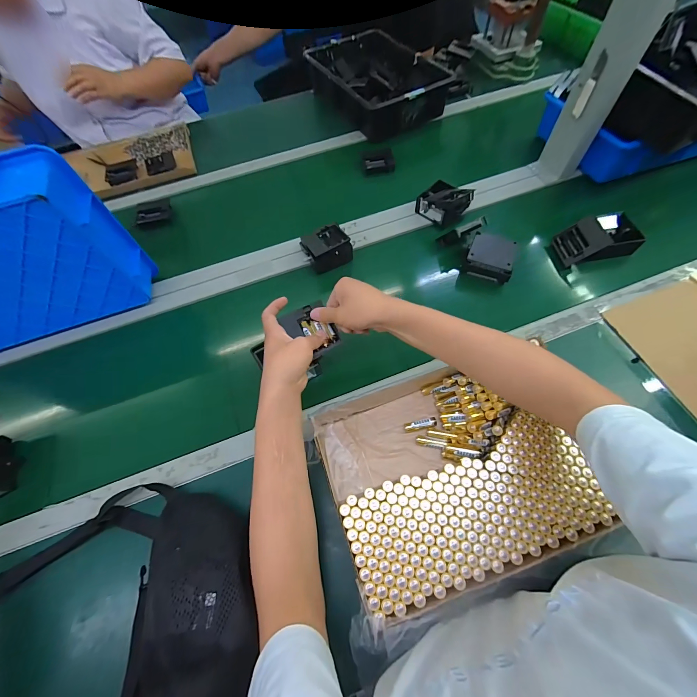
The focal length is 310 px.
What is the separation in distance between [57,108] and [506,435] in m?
1.607

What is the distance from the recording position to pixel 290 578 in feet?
1.126

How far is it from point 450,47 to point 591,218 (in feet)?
2.792

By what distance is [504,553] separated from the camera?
36.7 centimetres

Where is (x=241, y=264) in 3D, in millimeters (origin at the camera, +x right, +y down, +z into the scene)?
(-234, -183, 678)

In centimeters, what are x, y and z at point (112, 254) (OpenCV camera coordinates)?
(-40.3, -16.1, 52.8)

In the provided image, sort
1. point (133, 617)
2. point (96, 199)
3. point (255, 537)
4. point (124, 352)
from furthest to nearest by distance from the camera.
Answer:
point (124, 352) > point (96, 199) > point (133, 617) > point (255, 537)

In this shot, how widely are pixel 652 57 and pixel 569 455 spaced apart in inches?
34.75

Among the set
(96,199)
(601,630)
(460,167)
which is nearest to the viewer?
(601,630)

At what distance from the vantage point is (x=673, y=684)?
0.162m

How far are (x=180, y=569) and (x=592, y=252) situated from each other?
2.648 ft

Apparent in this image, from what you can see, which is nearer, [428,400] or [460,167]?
[428,400]

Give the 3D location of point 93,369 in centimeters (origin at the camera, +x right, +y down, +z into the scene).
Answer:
(-70.1, 5.9, 85.3)

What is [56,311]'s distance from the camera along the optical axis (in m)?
0.577

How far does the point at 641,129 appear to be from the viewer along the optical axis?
612 mm

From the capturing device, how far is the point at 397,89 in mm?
915

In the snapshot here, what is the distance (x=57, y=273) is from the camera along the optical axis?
1.684ft

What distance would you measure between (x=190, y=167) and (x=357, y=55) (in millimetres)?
655

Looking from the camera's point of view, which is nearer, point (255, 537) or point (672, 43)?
point (255, 537)

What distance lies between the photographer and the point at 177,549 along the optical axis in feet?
1.188

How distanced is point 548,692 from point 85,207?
0.744 meters

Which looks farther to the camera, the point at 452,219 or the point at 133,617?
the point at 452,219

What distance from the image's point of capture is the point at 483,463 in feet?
1.349
